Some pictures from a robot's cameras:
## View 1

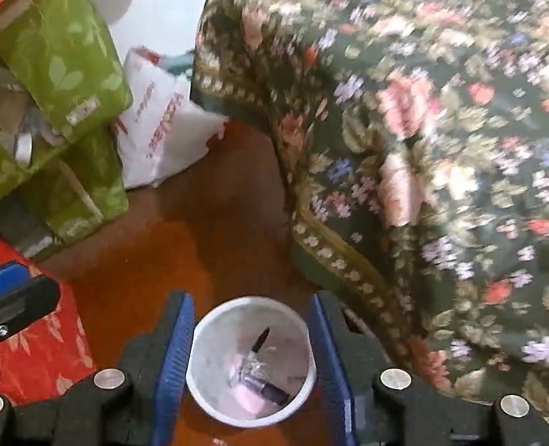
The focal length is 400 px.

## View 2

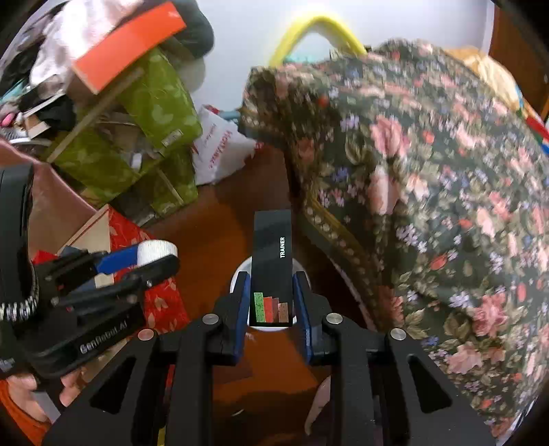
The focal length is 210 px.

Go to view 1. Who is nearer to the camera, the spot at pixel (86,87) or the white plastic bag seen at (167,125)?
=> spot at pixel (86,87)
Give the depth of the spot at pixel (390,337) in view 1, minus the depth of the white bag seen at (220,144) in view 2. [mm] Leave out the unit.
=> -372
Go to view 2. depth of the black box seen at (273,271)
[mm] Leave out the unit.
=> 121
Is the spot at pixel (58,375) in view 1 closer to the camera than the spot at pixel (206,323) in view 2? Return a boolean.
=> false
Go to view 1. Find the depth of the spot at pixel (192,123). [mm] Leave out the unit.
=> 895
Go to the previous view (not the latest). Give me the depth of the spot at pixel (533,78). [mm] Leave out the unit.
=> 328
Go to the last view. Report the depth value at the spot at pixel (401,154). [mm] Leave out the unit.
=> 207
